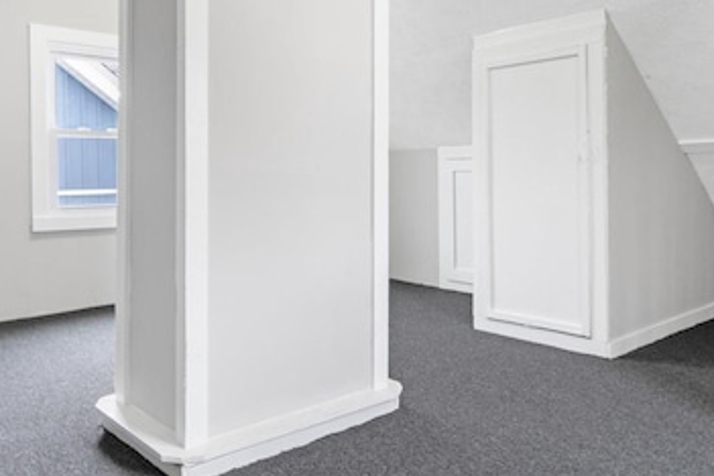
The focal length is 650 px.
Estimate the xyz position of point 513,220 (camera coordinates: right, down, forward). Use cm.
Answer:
(77, -9, 315)

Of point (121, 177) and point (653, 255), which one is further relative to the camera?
point (653, 255)

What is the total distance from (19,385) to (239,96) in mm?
1605

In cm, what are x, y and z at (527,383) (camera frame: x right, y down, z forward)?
(65, 55, 248)

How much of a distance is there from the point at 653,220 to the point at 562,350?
2.54ft

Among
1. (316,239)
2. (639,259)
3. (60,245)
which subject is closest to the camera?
(316,239)

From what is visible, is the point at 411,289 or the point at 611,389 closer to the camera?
the point at 611,389

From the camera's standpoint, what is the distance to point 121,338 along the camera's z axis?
85.7 inches

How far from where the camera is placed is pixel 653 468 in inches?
68.1

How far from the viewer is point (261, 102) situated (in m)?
1.89

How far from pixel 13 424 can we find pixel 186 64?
1.35 meters

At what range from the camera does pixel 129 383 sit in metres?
2.15

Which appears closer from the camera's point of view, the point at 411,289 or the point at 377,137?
the point at 377,137

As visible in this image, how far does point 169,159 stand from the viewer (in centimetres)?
185

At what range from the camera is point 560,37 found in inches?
112

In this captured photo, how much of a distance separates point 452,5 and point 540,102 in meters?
0.68

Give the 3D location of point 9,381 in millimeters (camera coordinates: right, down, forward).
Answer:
(-1310, 534, 2822)

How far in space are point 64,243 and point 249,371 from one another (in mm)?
2593

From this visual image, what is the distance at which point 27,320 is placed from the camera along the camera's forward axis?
3.97m

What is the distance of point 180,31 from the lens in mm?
1755

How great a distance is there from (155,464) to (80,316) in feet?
7.70

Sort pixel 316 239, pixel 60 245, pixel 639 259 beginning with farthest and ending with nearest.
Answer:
pixel 60 245
pixel 639 259
pixel 316 239

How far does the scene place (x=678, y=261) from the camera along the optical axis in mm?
3168
